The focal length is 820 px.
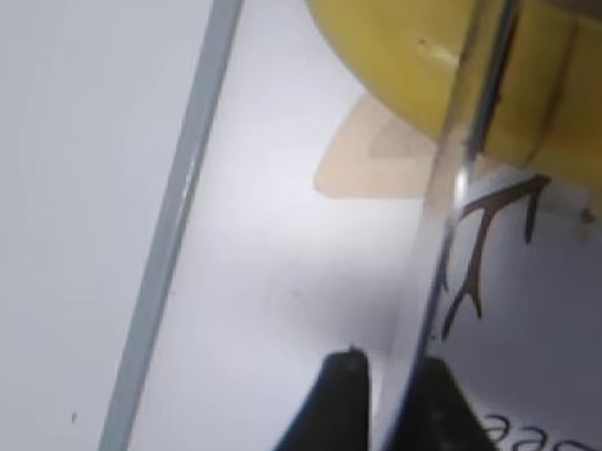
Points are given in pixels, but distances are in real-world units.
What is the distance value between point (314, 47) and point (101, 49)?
61mm

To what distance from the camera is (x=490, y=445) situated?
3.65 inches

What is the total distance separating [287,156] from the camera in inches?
8.45

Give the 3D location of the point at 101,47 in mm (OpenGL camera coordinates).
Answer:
(-54, 49, -229)

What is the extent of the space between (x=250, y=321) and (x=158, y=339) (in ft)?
0.087

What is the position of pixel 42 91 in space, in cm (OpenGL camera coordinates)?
(-7.1, 3.7, -23.4)

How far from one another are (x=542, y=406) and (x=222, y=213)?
0.314ft

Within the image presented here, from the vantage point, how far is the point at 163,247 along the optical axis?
225 millimetres

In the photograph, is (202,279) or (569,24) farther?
(202,279)

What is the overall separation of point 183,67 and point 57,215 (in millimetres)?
55

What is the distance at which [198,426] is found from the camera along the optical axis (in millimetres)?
227

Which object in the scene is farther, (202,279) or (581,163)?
(202,279)

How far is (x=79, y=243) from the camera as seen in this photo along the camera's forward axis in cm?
23.6

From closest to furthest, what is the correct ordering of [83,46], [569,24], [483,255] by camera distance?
[569,24], [483,255], [83,46]

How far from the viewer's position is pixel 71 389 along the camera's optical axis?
24.0 centimetres

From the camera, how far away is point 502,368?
20.5 centimetres

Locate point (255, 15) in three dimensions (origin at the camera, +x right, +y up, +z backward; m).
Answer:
(-0.012, 0.054, -0.214)

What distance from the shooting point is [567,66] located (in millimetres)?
164

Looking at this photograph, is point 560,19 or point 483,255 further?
point 483,255

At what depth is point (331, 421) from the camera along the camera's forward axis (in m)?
0.097

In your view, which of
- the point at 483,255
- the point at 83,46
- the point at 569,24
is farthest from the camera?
the point at 83,46

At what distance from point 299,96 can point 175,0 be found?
4.4cm

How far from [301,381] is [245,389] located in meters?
0.015
